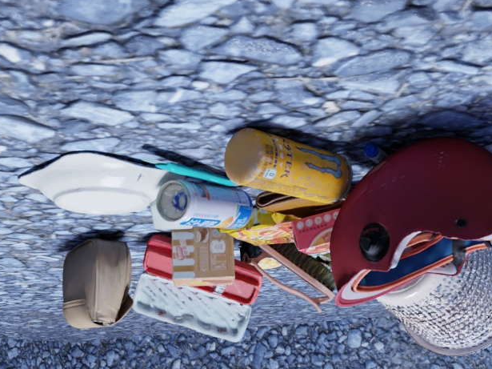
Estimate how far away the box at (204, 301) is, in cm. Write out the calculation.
Opposite edges: (144, 257), (258, 295)
True size: about 20.2 cm
Size in pixels = sqrt((258 - 144)^2 + (295 - 257)^2) = 120 px
Focal length: about 730 px
Distance from the camera = focal length * true size / size in pixels = 730 * 20.2 / 120 = 122.9 cm
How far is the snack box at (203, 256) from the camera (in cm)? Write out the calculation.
Opposite edges: (171, 256), (233, 256)
True size: about 9.7 cm
Size in pixels = 233 - 171 = 62 px
Distance from the camera = focal length * true size / size in pixels = 730 * 9.7 / 62 = 114.2 cm
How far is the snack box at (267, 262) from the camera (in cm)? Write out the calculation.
Opposite edges: (239, 252), (281, 265)
True size: about 7.8 cm
Size in pixels = sqrt((281 - 239)^2 + (265 - 252)^2) = 44 px
Distance from the camera = focal length * true size / size in pixels = 730 * 7.8 / 44 = 129.4 cm
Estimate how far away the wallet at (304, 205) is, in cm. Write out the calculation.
Opposite edges: (255, 197), (340, 206)
True size: about 11.4 cm
Size in pixels = sqrt((340 - 255)^2 + (206 - 197)^2) = 85 px
Distance from the camera = focal length * true size / size in pixels = 730 * 11.4 / 85 = 97.9 cm
